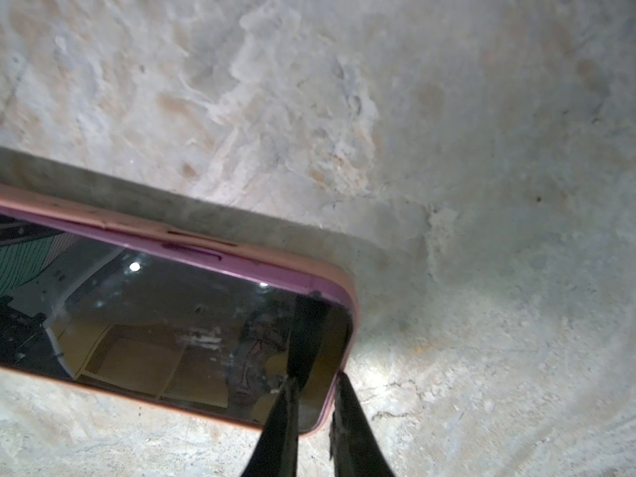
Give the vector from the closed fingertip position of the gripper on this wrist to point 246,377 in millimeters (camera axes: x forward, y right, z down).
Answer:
(5, -24, -1)

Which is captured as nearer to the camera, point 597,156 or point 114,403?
point 597,156

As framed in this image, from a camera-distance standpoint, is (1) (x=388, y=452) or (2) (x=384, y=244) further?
(1) (x=388, y=452)

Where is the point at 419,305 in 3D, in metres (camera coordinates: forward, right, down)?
(0.094, 0.035, 0.022)

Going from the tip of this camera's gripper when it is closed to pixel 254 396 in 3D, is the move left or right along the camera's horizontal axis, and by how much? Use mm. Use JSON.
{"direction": "left", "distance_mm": 22}

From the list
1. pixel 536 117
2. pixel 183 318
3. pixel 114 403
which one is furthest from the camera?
pixel 114 403

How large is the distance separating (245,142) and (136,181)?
3.8 centimetres

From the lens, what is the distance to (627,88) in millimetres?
66

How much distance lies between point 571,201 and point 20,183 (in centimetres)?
17.0

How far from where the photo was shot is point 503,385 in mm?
105

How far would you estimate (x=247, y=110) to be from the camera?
74 millimetres

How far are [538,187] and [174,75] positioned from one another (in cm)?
10.5

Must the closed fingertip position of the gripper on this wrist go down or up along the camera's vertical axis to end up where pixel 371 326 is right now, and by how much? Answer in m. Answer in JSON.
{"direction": "up", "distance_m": 0.019}

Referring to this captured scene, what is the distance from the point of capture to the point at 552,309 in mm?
91

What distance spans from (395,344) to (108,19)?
0.126 meters

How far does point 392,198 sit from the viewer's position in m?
0.080

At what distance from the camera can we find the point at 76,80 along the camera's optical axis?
7.3 centimetres

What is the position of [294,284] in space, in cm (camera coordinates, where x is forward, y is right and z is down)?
(7.6, -0.7, 1.2)

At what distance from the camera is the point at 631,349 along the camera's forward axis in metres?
0.095

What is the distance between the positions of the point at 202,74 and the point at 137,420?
0.146m

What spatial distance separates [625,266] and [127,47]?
0.157 metres

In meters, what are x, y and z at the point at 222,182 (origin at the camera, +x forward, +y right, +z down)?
(0.082, -0.029, -0.016)

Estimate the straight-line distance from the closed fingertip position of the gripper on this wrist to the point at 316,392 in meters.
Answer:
0.004

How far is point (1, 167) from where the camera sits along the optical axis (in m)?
0.084

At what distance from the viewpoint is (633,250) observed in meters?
0.082

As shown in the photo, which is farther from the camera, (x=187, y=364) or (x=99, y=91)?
(x=187, y=364)

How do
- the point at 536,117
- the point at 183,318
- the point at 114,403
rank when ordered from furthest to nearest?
the point at 114,403 > the point at 183,318 > the point at 536,117
